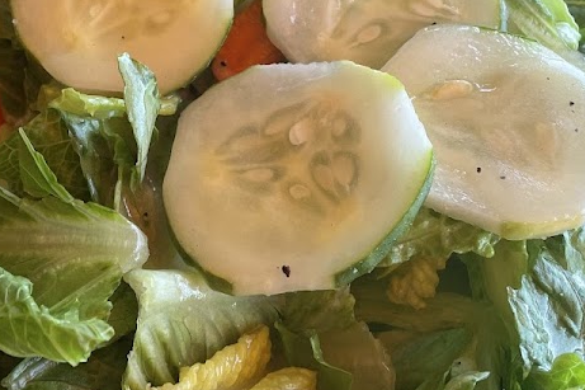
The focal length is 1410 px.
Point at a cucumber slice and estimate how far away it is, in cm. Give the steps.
Position in the image: (295, 174)
Edge pixels: (170, 222), (420, 125)
Size in pixels = sqrt((420 - 170)**2 + (222 - 125)**2) = 268 px
Physical size ~ 5.3 cm
Depth = focal length * physical size / size in pixels = 1410 * 5.3 / 268 = 27.9 cm
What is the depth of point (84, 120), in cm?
29.1
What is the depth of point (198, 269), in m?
0.275
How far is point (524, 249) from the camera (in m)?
0.282
